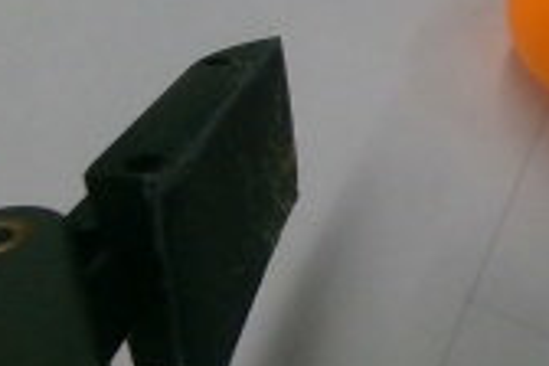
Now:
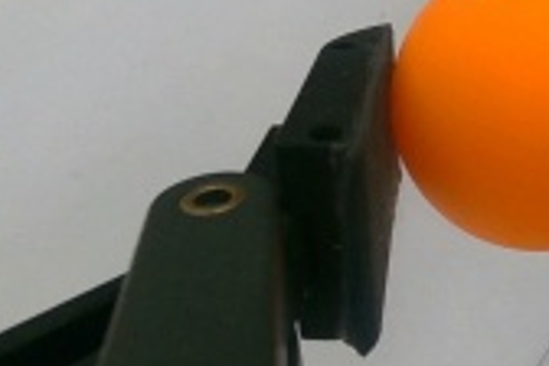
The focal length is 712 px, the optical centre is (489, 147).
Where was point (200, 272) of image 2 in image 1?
on the gripper
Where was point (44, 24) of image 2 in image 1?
out of view
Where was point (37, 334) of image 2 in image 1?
on the gripper
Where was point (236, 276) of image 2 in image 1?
on the gripper
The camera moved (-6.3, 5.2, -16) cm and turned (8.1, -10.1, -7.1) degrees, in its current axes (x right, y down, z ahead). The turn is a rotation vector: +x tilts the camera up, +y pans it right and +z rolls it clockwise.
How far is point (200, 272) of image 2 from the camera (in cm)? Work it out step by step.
In image 1: it moves with the camera, so can't triangulate
Depth ≈ 6.2 cm
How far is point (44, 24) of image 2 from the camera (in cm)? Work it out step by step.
In image 1: out of view, so can't triangulate
Depth ≈ 27.5 cm
